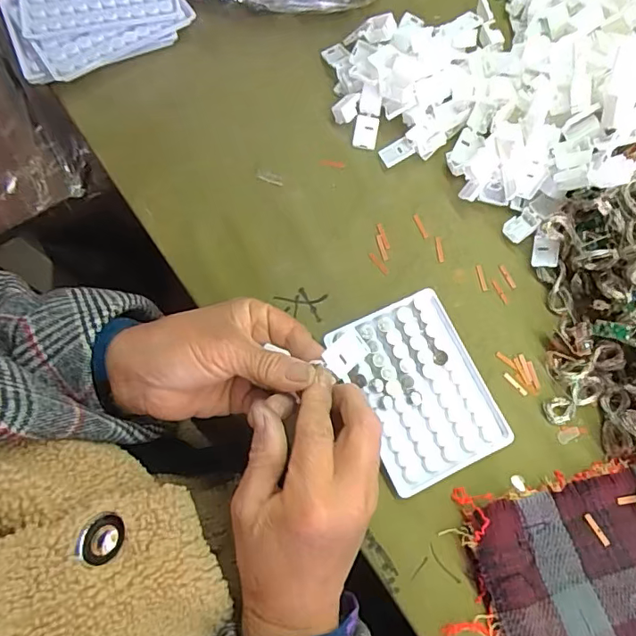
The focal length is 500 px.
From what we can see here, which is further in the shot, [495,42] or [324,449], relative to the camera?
[495,42]

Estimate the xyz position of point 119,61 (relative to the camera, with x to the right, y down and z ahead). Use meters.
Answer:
(-0.170, -0.220, 0.451)

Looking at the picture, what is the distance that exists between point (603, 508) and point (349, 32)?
0.438 metres

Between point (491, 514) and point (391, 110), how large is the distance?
1.054 feet

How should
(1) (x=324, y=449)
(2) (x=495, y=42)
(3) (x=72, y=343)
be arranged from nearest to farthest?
(1) (x=324, y=449) → (3) (x=72, y=343) → (2) (x=495, y=42)

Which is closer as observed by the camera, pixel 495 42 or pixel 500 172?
pixel 500 172

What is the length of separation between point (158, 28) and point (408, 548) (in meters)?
0.463

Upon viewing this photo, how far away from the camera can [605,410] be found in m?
0.352

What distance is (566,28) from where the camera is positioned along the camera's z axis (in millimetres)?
417

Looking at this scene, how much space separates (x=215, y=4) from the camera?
463 mm

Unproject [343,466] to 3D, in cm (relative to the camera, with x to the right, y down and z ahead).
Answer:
(1.4, 7.8, 25.8)

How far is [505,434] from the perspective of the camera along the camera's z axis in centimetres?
35.3

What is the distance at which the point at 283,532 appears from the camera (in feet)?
0.817

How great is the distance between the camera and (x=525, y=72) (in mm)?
392

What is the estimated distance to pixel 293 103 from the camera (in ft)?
1.435

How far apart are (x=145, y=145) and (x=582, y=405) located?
407 mm

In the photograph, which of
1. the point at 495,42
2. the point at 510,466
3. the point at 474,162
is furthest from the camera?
the point at 495,42

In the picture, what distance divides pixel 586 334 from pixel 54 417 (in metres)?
0.348

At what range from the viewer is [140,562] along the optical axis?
0.248 metres

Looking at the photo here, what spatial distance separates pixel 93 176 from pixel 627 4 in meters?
0.489

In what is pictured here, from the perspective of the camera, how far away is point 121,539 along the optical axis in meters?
0.249

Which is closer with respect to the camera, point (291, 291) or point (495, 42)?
point (291, 291)

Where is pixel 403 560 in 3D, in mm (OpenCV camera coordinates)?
(59, 166, 335)
